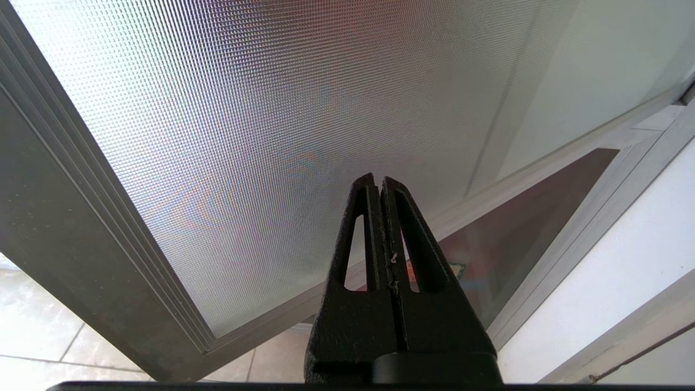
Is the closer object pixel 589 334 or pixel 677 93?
pixel 677 93

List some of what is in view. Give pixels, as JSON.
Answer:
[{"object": "door", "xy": [271, 136]}]

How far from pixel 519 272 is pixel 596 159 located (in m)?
0.30

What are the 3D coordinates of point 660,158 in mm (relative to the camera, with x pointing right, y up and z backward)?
(422, 49, -477)

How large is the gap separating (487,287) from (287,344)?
0.66 m

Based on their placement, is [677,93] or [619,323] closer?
[677,93]

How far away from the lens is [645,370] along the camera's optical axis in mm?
555

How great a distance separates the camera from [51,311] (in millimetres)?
1201

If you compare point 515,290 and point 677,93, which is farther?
point 515,290

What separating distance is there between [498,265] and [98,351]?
1.23m

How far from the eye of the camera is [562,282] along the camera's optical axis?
72.2cm

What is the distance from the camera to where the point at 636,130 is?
1.450 feet

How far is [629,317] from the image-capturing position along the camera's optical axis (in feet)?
1.84

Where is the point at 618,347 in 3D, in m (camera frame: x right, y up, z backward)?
(0.467, -0.266, -0.608)

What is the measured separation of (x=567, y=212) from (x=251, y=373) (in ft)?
3.13

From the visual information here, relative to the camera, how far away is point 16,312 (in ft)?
3.93

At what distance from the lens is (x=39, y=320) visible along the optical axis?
3.874 ft

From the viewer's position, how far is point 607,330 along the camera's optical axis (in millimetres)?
601
